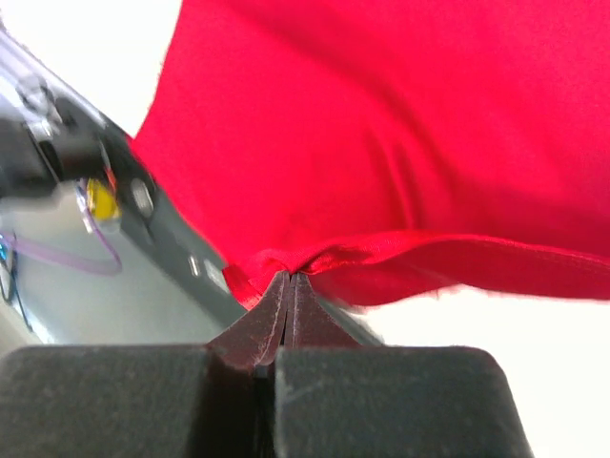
**Does point 172,197 fall at a range of less than 20 centimetres from the camera?
A. No
B. Yes**
A. No

**Work out how far point 581,281 is from the camera's viewpoint.
A. 23.2 centimetres
B. 51.0 centimetres
C. 112.0 centimetres**
A. 23.2 centimetres

**Camera-to-point 416,30 range?
A. 23.8 centimetres
B. 12.0 centimetres**
A. 23.8 centimetres

**distance from camera to point 122,326?
A. 82.2 centimetres
B. 55.7 centimetres**
B. 55.7 centimetres

**Say how far point 581,281 is from point 416,30.
A. 5.8 centimetres
B. 3.2 centimetres
C. 19.0 centimetres
D. 10.5 centimetres**
C. 19.0 centimetres

**the depth at point 436,321?
A. 17.1 centimetres
B. 29.3 centimetres**
B. 29.3 centimetres

**Now find how far point 172,197 is from point 122,326.
A. 62.8 centimetres
B. 26.6 centimetres
C. 96.6 centimetres
D. 40.9 centimetres**
B. 26.6 centimetres

**Find the distance between point 253,352 and the camera.
A. 7.3 centimetres
B. 1.7 centimetres
C. 15.4 centimetres
D. 3.5 centimetres**
A. 7.3 centimetres

